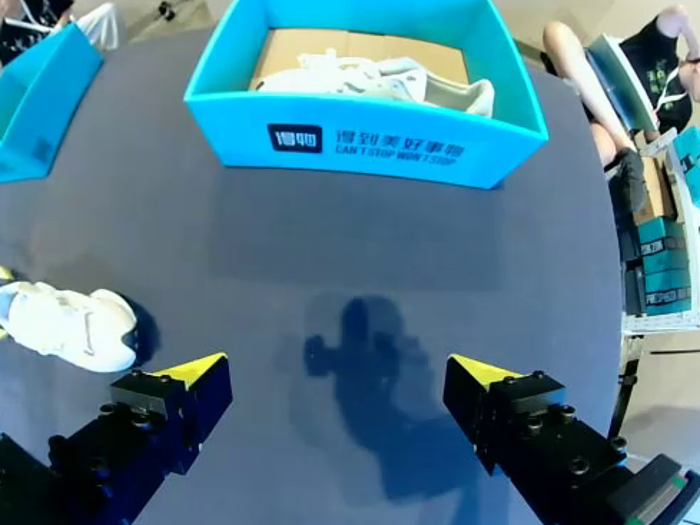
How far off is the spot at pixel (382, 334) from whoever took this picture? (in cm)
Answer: about 33.9cm
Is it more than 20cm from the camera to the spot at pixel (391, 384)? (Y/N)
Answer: Y
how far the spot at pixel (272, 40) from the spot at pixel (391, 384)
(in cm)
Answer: about 55.2cm
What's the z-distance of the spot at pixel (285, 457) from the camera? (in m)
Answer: about 0.303m
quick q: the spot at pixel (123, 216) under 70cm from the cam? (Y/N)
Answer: Y
